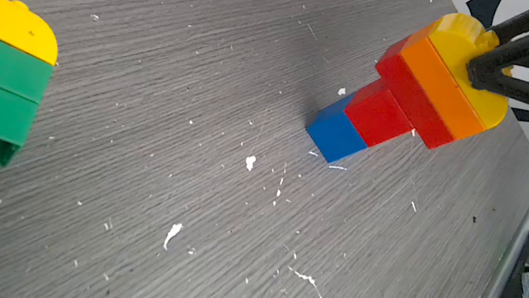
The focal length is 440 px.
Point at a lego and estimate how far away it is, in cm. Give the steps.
Location: (373, 111)
Opposite edges: (355, 128), (397, 102)
Size in the image = √((397 − 355)² + (128 − 102)²) = 49 px
Actual size ≈ 3.4 cm
Depth = focal length × actual size ÷ size in the image = 440 × 3.4 ÷ 49 = 30.5 cm
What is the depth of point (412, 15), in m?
0.557
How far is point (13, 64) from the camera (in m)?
0.186
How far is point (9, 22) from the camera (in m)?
0.192
